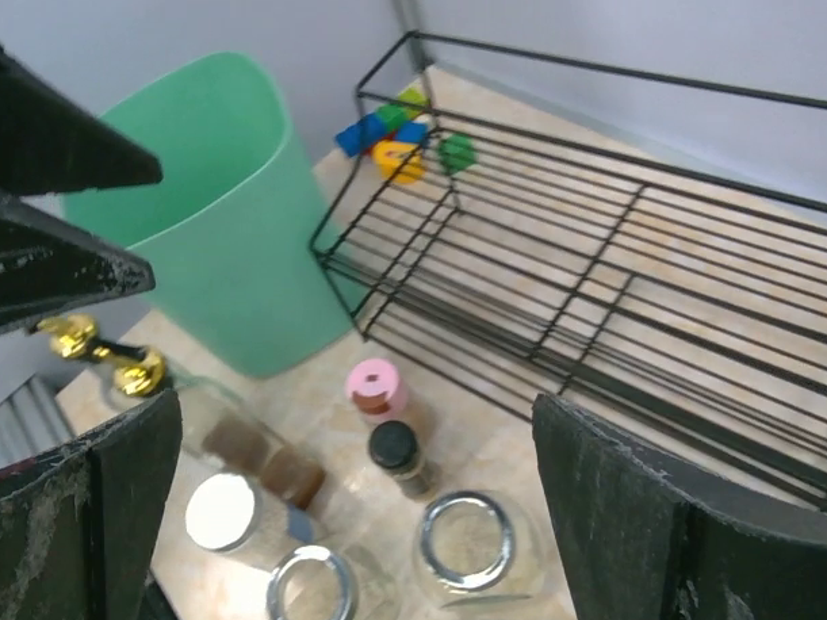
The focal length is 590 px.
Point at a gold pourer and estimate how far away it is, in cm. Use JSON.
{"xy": [137, 364], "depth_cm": 37.4}
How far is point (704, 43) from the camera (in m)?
0.563
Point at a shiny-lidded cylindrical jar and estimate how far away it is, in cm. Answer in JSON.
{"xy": [333, 594], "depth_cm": 42.2}
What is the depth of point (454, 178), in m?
0.692
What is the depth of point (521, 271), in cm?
63.5
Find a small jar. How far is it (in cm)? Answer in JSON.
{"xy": [245, 524], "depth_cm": 42.1}
